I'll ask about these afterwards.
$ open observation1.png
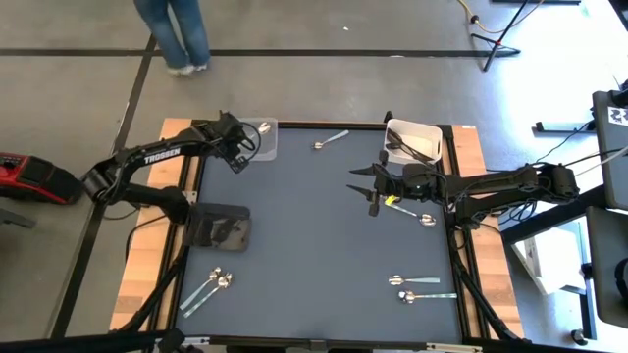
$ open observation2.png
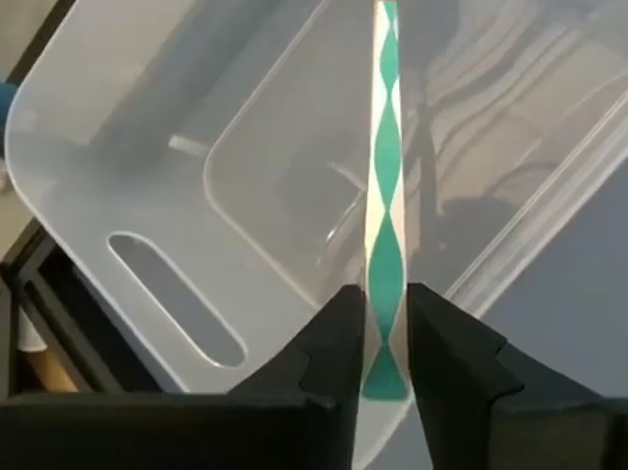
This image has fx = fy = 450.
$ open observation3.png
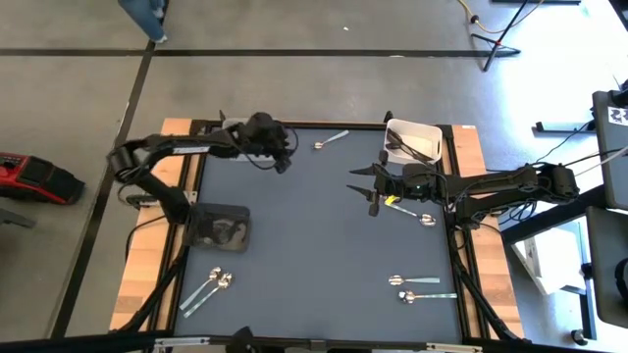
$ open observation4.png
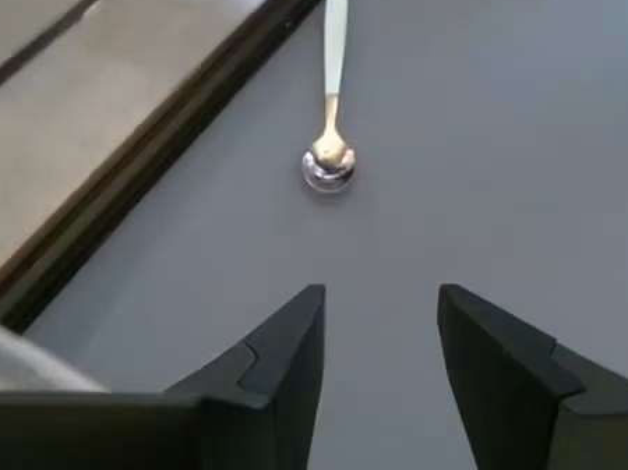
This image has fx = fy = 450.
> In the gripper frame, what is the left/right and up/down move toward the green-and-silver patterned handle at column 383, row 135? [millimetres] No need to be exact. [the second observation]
right by 1, then up by 38
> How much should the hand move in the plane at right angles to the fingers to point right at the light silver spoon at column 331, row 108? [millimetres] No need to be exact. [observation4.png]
left by 15, then up by 29
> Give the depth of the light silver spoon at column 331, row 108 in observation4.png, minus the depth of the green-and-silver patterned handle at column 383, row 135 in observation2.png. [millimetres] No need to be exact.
153
